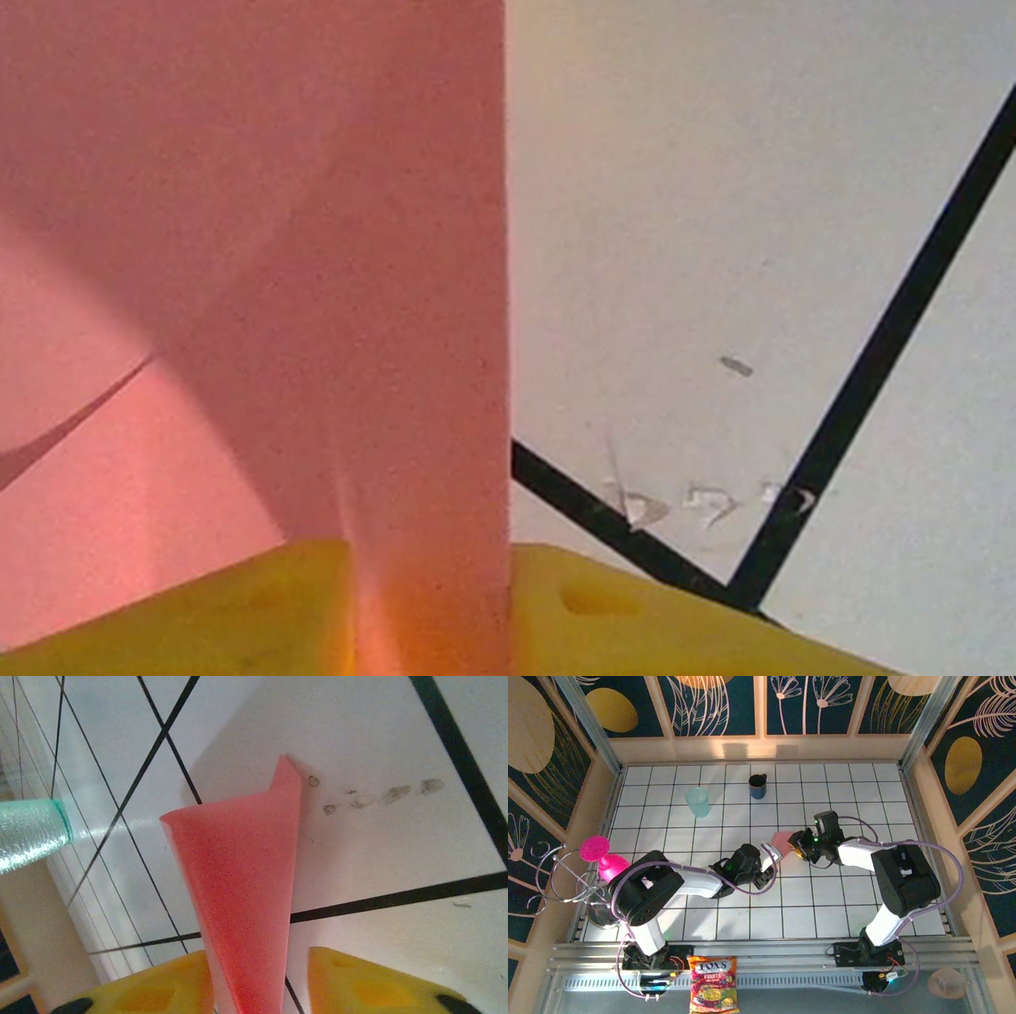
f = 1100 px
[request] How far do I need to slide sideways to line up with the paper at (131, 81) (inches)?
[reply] Left 1.2 in
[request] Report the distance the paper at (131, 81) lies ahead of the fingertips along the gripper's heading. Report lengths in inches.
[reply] Around 1.7 in
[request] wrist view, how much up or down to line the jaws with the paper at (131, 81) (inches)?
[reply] Up 1.2 in
